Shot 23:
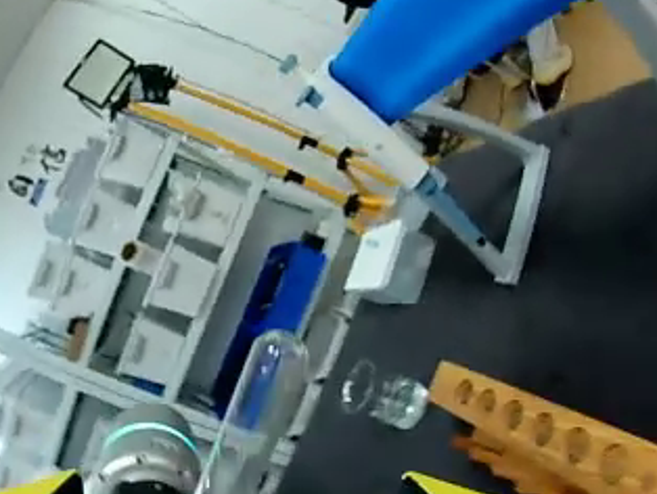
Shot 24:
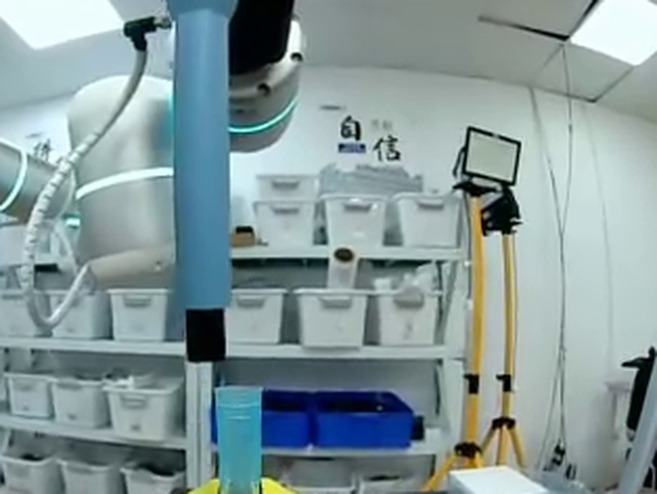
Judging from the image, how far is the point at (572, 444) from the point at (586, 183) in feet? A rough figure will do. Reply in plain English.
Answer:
~5 feet
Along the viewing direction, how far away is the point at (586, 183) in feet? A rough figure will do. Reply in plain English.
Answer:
About 9 feet.
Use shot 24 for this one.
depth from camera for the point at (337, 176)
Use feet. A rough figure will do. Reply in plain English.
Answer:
It's about 8 feet away.
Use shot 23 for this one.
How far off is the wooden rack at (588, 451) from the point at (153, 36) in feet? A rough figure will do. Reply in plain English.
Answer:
Around 9 feet, point to point.
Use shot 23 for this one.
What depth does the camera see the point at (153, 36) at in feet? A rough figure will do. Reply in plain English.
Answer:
The camera is 8 feet from the point at (153, 36).
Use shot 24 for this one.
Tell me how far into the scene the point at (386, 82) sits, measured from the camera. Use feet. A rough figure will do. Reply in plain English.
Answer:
Approximately 9 feet.
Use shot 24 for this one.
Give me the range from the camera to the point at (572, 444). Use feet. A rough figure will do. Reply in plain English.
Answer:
That's 7 feet.
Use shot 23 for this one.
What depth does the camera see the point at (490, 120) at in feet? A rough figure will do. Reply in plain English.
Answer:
Approximately 7 feet.
